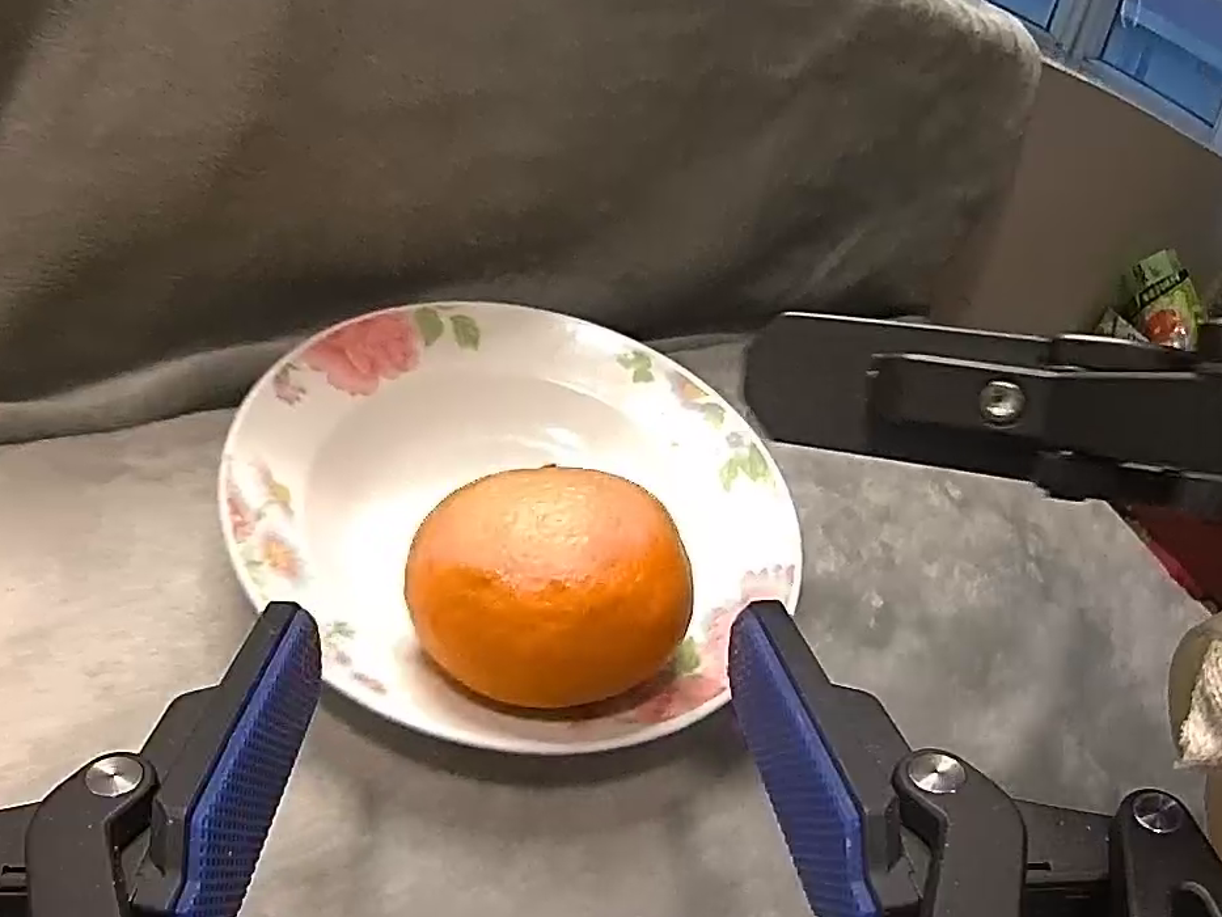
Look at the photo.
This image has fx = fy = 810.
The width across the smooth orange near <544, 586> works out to 0.067 m.
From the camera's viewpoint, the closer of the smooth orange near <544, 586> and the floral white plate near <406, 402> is the smooth orange.
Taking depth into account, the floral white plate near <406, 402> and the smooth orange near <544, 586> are 0.126 m apart.
